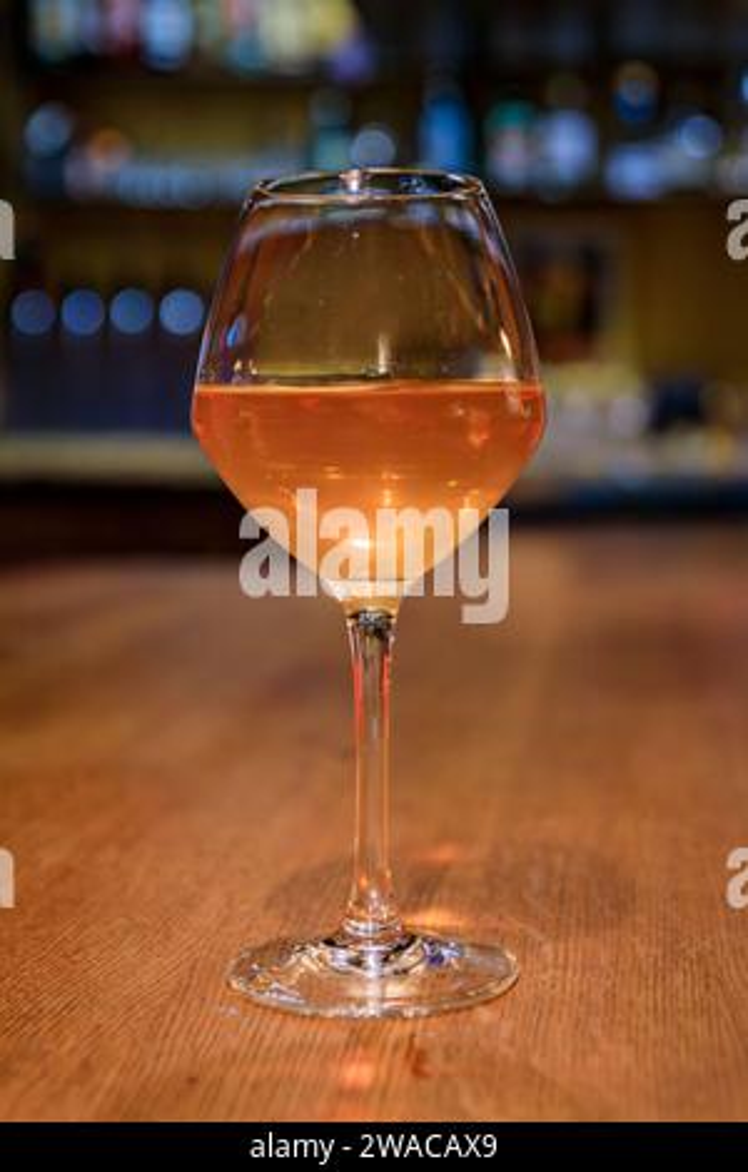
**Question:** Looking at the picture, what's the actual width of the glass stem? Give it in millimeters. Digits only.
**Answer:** 8

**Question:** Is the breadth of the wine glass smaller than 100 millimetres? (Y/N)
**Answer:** Y.

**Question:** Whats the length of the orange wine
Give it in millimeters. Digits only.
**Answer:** 86

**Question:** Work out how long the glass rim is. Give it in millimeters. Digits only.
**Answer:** 61

